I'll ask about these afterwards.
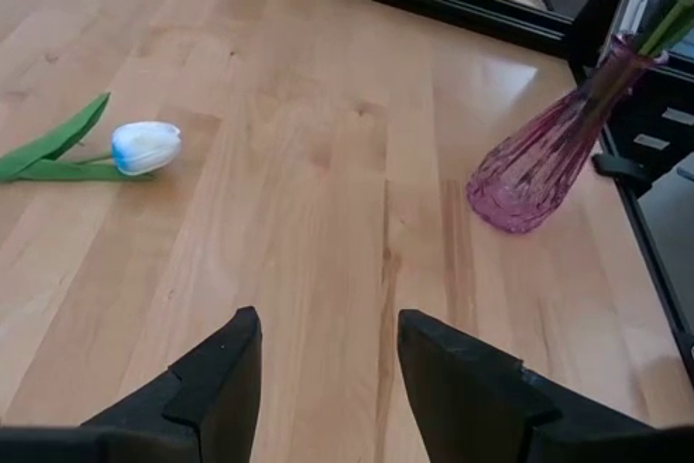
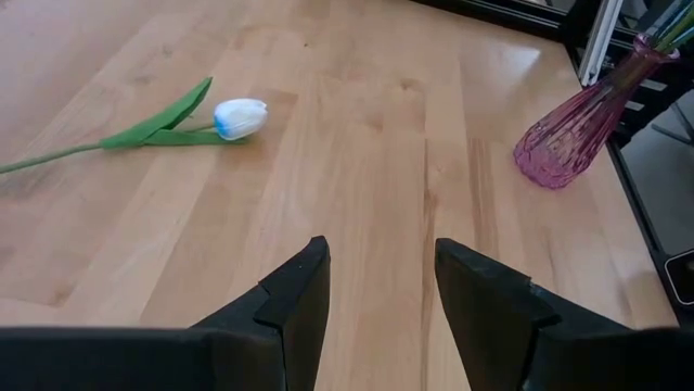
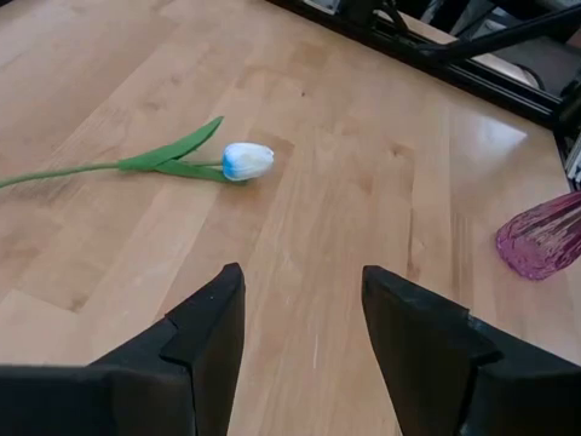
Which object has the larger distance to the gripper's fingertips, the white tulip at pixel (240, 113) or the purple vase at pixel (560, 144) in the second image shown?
The purple vase.
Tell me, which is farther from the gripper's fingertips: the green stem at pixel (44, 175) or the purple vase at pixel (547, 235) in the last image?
The purple vase.
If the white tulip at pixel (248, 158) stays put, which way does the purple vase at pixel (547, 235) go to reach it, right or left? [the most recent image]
Left.
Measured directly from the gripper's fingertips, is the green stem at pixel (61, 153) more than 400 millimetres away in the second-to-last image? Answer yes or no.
No.
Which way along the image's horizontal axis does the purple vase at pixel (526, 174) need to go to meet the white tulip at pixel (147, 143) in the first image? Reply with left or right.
Left.
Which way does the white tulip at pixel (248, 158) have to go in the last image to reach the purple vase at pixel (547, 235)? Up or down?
Down.
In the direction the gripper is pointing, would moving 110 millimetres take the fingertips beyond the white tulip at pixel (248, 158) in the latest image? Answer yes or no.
No.
